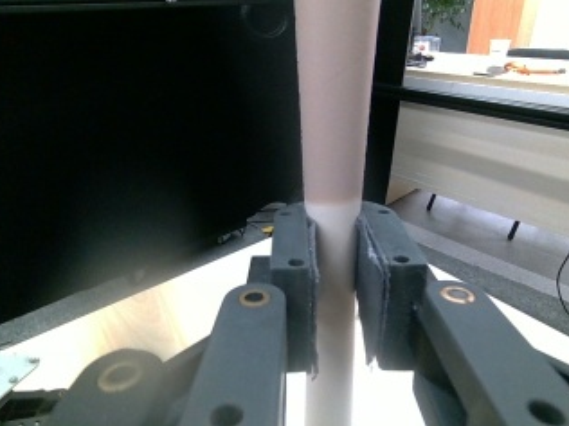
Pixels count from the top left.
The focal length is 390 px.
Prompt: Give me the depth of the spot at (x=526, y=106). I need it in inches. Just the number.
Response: 38.5

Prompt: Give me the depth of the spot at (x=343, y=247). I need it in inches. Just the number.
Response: 3.7

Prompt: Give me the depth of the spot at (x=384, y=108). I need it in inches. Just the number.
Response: 53.7

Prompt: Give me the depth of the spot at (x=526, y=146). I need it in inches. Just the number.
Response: 54.3

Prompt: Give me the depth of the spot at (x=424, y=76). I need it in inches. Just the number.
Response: 61.5

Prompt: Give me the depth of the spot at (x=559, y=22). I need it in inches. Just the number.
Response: 116.6

